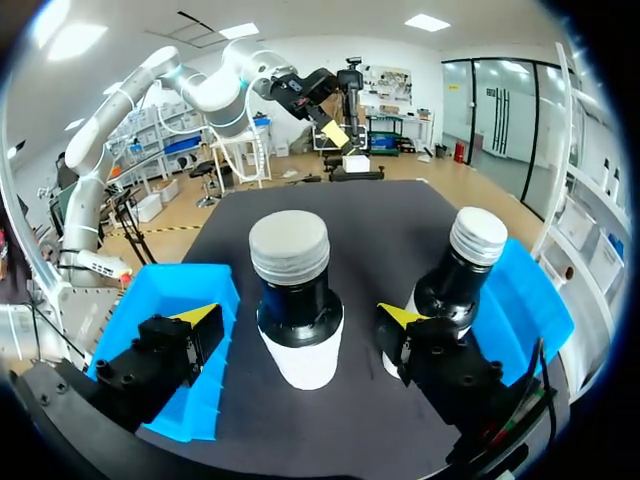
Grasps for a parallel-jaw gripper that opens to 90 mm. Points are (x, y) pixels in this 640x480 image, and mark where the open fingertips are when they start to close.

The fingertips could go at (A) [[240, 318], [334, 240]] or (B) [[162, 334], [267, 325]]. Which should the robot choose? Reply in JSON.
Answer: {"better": "A", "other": "misses"}

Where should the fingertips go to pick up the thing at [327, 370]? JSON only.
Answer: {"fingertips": [[240, 289], [347, 273]]}

